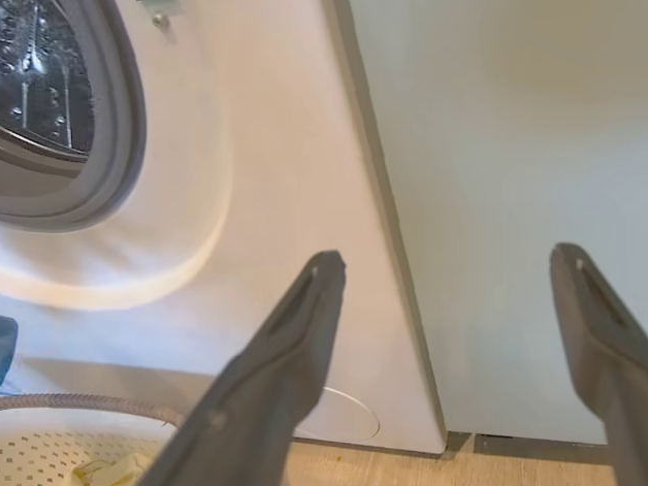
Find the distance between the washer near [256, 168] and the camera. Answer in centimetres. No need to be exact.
31 cm, roughly.
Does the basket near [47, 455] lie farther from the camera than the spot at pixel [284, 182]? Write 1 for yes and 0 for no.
1
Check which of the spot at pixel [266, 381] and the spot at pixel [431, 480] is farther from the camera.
The spot at pixel [431, 480] is farther.
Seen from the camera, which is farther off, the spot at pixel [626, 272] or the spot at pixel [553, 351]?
The spot at pixel [553, 351] is the more distant one.
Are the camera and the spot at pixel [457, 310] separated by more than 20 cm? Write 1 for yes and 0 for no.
1
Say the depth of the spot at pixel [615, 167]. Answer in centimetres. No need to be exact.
About 23 cm from the camera.
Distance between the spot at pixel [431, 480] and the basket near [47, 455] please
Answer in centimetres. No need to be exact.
~38 cm
